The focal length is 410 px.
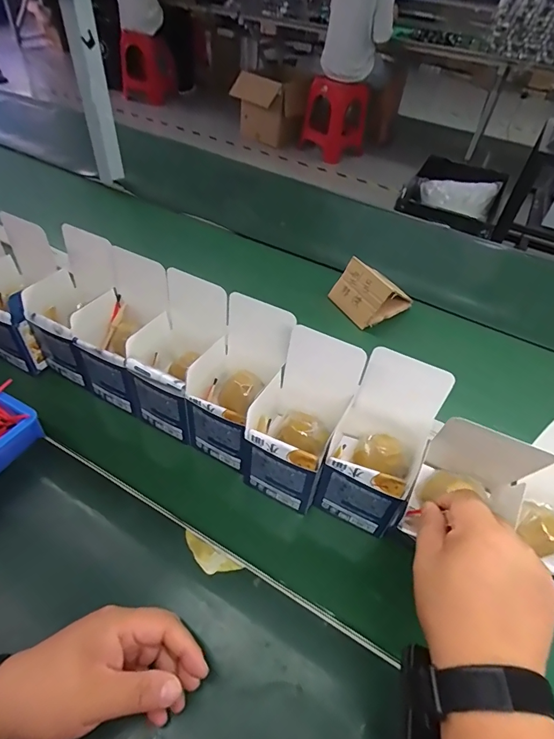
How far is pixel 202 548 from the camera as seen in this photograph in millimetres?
430

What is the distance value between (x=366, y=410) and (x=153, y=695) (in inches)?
12.19

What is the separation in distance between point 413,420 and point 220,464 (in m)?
0.230

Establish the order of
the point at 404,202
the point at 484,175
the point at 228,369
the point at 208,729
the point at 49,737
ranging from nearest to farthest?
the point at 49,737, the point at 208,729, the point at 228,369, the point at 404,202, the point at 484,175

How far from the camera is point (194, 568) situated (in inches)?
16.59

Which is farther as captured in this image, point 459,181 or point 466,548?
point 459,181

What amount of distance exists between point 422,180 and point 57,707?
2.709 meters

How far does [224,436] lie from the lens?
18.01 inches

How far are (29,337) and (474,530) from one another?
542mm

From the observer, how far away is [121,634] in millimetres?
312

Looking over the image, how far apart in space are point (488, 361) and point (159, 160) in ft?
2.857

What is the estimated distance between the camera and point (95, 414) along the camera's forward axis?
1.806ft

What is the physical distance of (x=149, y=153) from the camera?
3.260 ft

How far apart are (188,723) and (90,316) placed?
41.9cm

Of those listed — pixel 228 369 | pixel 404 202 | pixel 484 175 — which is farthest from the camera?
pixel 484 175

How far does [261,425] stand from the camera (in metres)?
0.449

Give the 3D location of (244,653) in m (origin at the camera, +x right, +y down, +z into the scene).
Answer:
(-0.029, 0.252, 0.368)

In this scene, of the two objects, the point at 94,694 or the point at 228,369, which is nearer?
the point at 94,694

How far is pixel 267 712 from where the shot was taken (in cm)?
34.6

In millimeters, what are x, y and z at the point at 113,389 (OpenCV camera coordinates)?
(-204, 24, 517)

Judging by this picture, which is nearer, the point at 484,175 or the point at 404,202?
the point at 404,202

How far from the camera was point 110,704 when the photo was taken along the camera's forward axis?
284 millimetres

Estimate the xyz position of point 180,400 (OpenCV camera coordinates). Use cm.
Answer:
(-10.6, 3.5, 45.7)
